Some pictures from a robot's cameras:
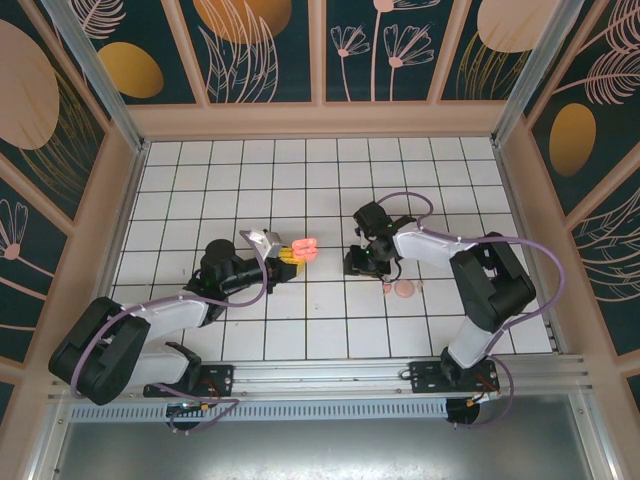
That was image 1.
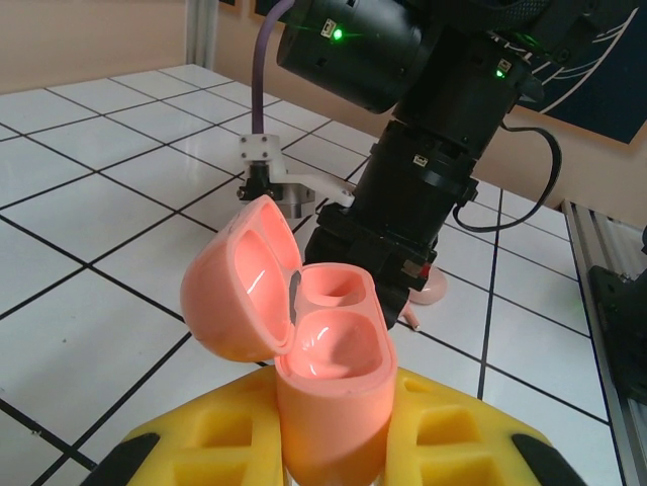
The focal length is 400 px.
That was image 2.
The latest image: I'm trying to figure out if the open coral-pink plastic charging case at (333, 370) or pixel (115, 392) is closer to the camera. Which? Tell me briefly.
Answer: Closer: the open coral-pink plastic charging case at (333, 370)
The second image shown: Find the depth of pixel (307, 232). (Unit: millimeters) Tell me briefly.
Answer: Somewhere near 402 mm.
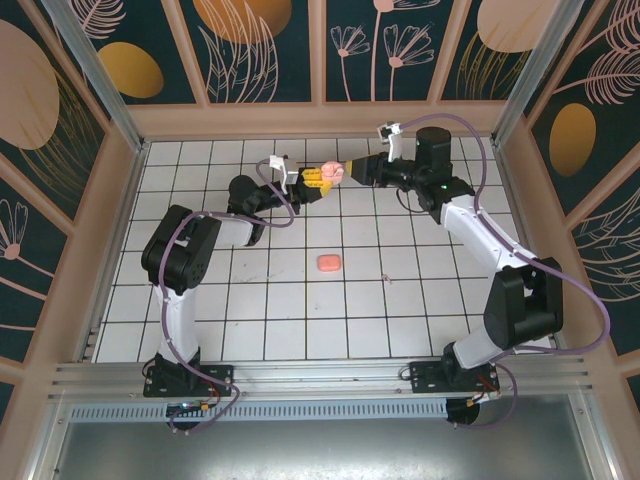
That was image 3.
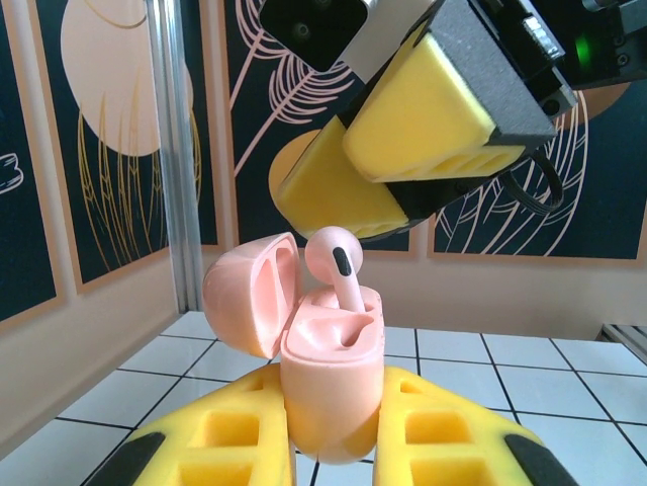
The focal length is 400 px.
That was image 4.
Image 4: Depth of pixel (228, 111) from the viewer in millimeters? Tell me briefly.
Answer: Its depth is about 688 mm.
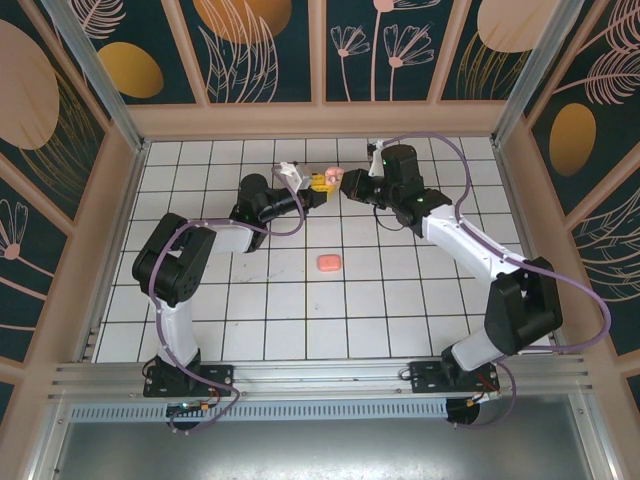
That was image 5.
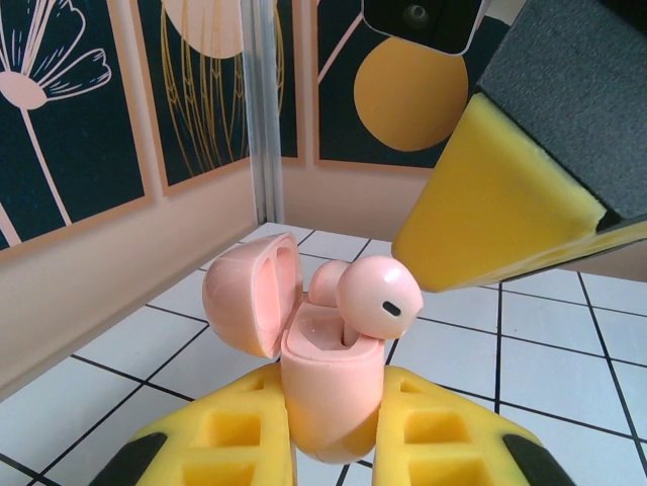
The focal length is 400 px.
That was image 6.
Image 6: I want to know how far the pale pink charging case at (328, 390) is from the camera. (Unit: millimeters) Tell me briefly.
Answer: 71 mm, roughly.
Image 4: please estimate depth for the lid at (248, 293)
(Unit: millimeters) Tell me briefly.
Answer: It's about 72 mm away.
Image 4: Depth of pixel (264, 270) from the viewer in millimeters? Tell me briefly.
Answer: 82 mm or so.
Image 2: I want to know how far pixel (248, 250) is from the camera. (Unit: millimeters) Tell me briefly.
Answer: The depth is 74 mm.
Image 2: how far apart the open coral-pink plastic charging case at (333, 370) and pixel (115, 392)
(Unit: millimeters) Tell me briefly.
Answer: 206 mm or so.
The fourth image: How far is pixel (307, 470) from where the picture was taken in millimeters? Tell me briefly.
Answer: 365 mm.
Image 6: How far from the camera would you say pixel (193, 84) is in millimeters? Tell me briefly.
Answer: 567 mm, roughly.
